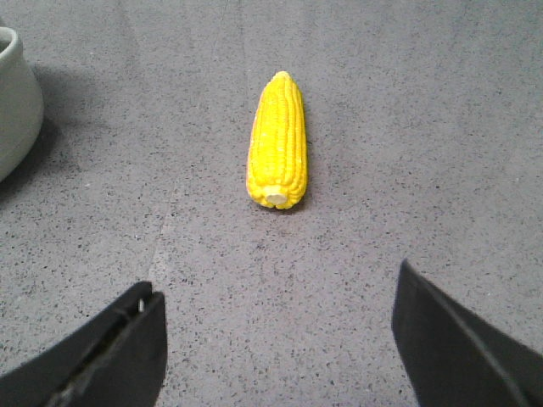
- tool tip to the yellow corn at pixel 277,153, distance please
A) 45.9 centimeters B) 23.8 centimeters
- B) 23.8 centimeters
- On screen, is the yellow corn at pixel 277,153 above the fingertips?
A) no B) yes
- B) yes
